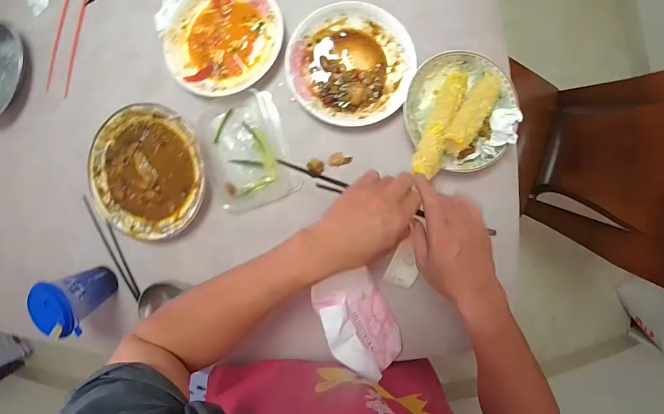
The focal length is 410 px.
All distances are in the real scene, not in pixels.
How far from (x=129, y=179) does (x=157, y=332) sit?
1.082 feet

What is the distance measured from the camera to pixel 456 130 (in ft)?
1.70

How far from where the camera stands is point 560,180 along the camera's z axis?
32.94 inches

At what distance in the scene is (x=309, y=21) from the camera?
0.56m

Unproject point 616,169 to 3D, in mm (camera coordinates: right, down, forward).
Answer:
(599, -57, 697)

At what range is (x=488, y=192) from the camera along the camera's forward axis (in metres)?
0.61

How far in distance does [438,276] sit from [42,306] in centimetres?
54.5

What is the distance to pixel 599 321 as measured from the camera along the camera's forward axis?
146.6 cm

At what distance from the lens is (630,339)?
1406 mm

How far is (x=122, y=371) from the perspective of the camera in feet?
0.96

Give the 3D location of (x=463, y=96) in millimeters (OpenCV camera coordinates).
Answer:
(197, -161, 563)

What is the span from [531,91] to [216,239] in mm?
886

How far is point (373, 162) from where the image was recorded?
2.023ft

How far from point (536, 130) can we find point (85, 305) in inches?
42.64

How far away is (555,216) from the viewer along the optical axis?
83.0cm

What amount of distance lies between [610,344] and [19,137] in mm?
2239

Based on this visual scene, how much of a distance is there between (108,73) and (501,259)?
0.75 metres

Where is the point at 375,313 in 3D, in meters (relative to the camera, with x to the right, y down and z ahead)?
(0.065, 0.164, 0.600)
